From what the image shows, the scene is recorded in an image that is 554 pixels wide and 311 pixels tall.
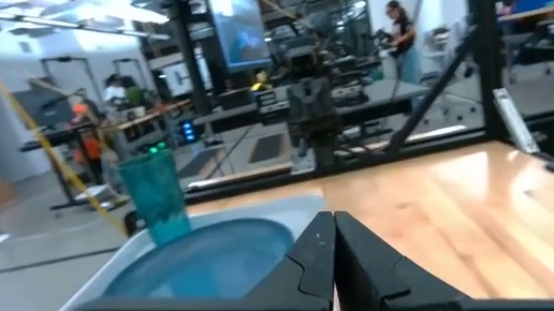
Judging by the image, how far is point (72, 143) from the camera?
4576 millimetres

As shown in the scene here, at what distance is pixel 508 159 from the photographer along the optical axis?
0.59m

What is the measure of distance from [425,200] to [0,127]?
21.304 feet

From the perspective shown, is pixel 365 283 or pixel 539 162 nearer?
pixel 365 283

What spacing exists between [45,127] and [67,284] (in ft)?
8.02

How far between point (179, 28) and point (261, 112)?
68.2cm

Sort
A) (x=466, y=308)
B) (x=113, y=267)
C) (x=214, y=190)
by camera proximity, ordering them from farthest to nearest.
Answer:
1. (x=214, y=190)
2. (x=113, y=267)
3. (x=466, y=308)

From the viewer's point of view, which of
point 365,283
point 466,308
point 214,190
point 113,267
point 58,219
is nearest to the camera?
point 466,308

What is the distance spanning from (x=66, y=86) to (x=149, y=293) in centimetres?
512.3

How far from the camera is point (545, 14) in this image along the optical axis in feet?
9.23

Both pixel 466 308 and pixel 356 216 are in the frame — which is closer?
pixel 466 308

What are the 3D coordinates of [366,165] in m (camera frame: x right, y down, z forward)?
(0.196, 0.023, 0.745)

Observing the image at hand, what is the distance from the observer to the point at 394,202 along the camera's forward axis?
55.0 centimetres

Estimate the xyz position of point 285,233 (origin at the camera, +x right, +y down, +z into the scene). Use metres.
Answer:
(0.012, 0.108, 0.476)

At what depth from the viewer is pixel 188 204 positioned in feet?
2.62

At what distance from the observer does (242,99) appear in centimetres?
114.9

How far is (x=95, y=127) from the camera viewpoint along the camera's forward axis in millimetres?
4430

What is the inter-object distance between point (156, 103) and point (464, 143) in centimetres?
489.7

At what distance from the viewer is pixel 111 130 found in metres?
4.50

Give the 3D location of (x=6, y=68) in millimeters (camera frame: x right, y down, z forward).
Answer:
(-3422, -1105, 4709)

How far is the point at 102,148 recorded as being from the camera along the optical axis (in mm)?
4553

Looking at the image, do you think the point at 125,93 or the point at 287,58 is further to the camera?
the point at 125,93

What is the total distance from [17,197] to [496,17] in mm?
6528
